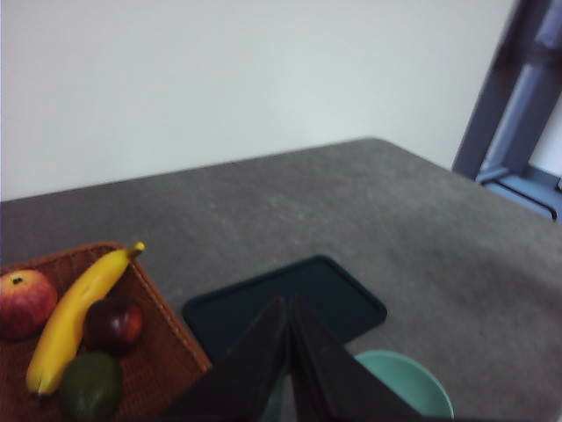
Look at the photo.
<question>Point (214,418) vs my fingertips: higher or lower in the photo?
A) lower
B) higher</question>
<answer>A</answer>
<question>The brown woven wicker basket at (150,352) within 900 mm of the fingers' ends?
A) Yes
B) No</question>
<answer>A</answer>
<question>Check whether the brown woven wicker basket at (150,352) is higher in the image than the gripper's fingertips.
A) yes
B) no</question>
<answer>B</answer>
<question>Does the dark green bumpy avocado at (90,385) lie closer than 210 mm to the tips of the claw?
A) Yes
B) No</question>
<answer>B</answer>
